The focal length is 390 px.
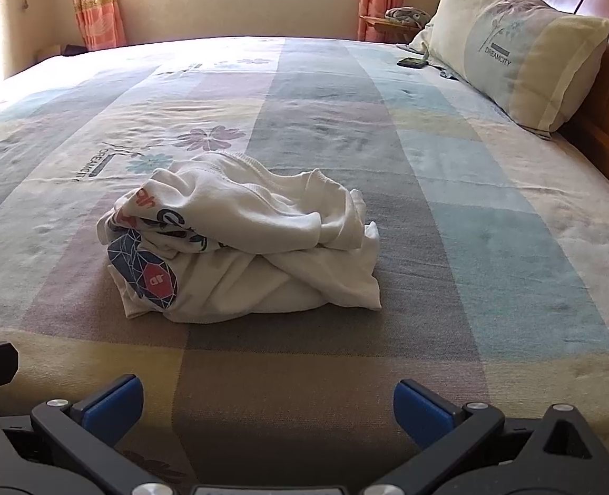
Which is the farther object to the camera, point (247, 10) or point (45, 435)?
point (247, 10)

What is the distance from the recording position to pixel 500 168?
59.0 cm

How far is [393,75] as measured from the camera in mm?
1030

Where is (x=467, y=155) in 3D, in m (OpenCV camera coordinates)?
(0.275, -0.160, 0.613)

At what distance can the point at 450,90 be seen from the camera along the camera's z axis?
951 millimetres

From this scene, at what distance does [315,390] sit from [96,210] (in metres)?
0.35

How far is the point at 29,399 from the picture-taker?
25.2cm

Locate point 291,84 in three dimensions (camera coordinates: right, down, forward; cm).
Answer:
(-2.4, -37.8, 85.2)

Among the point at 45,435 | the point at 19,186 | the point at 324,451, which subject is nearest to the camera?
the point at 45,435

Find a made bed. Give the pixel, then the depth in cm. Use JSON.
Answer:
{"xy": [388, 137], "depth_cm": 63.1}

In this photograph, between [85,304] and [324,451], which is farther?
[85,304]

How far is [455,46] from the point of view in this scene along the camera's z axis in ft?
3.25

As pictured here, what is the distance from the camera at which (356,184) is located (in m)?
0.50

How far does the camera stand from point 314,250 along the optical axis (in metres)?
0.30

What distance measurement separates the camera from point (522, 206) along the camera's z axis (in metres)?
0.49

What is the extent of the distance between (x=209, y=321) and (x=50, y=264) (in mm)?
209

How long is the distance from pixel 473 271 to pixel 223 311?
0.26m

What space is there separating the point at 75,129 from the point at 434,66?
1.16 metres
